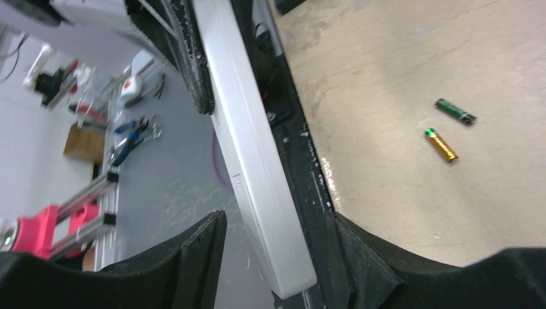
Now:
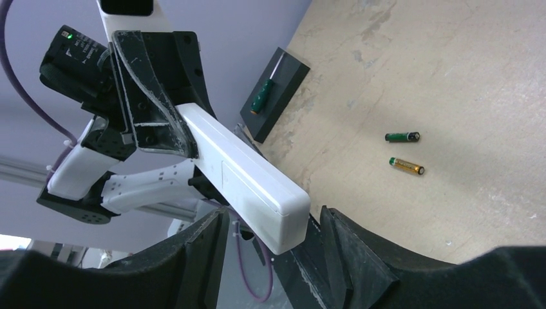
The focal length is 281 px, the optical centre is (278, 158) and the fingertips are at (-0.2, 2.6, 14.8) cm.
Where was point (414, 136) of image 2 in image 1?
[470, 121]
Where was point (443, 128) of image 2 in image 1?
[505, 129]
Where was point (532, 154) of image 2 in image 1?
out of view
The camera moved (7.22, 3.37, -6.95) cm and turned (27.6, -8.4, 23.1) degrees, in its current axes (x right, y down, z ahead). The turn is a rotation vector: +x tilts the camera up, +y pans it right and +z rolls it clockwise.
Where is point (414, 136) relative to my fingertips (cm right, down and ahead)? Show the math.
In image 1: (470, 121)
Lens distortion: small
With the camera's turn undone = (470, 121) rotated by (-27.6, 8.4, -23.1) degrees = (527, 168)
Parallax in x = 527 - 414 = 113 px
Pixels from centre = 527 - 278 = 249 px
Depth = (focal length * move right - pixels from centre * move ahead) / parallax = (281 * 7.22 - 249 * (-6.95)) / 113 = (2028.82 - (-1730.55)) / 113 = 3759.37 / 113 = 33.3 cm
Right of the camera ≈ 16.4 cm
Down from the camera ≈ -2.6 cm
From the fingertips = (right, down, depth) - fingertips = (16.4, -2.6, 33.3) - (-0.2, 2.6, 14.8) = (16.6, -5.2, 18.5) cm
Is that point where the fingertips would close? no
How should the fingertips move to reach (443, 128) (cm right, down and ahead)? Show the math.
In image 1: (505, 129)
Lens distortion: small
With the camera's turn undone = (505, 129) rotated by (-27.6, 8.4, -23.1) degrees = (571, 160)
Parallax in x = 571 - 443 = 128 px
Pixels from centre = 571 - 278 = 293 px
Depth = (focal length * move right - pixels from centre * move ahead) / parallax = (281 * 7.22 - 293 * (-6.95)) / 128 = (2028.82 - (-2036.35)) / 128 = 4065.17 / 128 = 31.8 cm
Right of the camera ≈ 18.9 cm
Down from the camera ≈ -3.4 cm
From the fingertips = (right, down, depth) - fingertips = (18.9, -3.4, 31.8) - (-0.2, 2.6, 14.8) = (19.1, -6.0, 17.0) cm
Is that point where the fingertips would close? no
